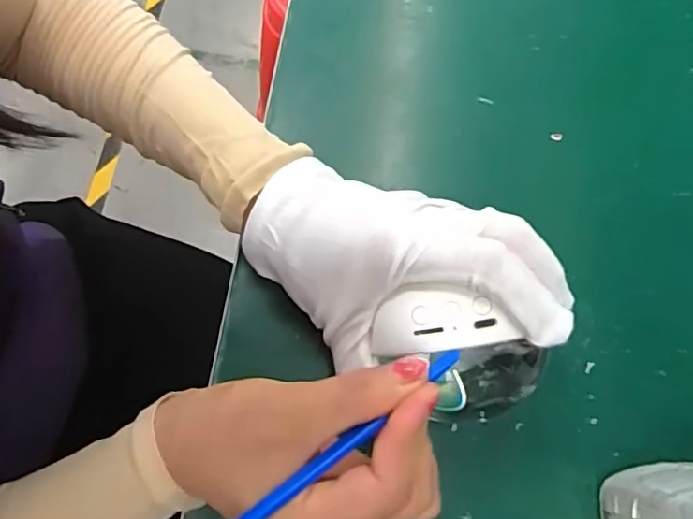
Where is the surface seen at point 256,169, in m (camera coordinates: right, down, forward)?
(-0.043, -0.042, 0.266)

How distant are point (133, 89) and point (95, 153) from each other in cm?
104.2

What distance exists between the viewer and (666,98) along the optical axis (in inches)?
14.06

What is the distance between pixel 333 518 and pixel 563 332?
4.29 inches

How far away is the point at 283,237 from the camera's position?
256 mm

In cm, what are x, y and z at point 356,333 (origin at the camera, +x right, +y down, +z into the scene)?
(0.4, 3.2, 25.0)

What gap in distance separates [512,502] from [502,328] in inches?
4.34

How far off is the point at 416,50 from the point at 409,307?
0.658ft

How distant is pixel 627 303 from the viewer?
31.7cm

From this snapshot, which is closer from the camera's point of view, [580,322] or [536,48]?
[580,322]

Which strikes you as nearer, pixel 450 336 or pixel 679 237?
pixel 450 336

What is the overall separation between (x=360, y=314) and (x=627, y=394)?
15.6 centimetres

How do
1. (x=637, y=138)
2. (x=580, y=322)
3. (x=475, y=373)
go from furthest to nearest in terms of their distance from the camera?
(x=637, y=138)
(x=580, y=322)
(x=475, y=373)

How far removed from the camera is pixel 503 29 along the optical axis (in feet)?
1.22

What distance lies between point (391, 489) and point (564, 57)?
0.29m

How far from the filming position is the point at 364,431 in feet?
0.69

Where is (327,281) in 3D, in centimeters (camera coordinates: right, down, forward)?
(-0.9, 0.9, 24.9)

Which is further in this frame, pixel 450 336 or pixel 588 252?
pixel 588 252

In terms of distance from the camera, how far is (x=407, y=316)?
235 millimetres

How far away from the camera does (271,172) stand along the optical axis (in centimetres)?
26.7

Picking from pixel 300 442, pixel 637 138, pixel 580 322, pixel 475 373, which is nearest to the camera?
pixel 300 442

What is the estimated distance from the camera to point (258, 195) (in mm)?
263

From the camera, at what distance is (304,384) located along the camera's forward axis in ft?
0.71
